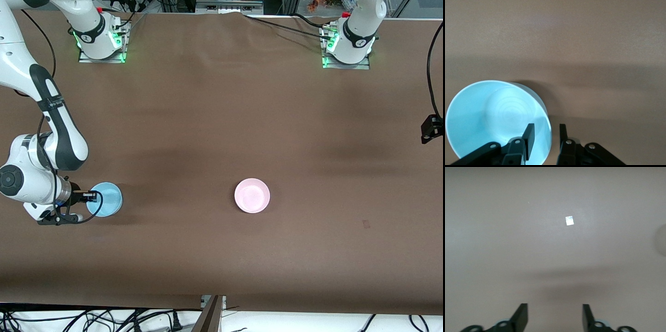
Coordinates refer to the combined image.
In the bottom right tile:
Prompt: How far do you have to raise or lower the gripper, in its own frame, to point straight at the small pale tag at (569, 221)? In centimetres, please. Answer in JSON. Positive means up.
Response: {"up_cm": 15.9}

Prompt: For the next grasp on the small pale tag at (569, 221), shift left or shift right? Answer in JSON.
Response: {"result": "right"}

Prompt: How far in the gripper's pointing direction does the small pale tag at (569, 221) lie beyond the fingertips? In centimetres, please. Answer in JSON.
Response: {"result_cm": 36.2}

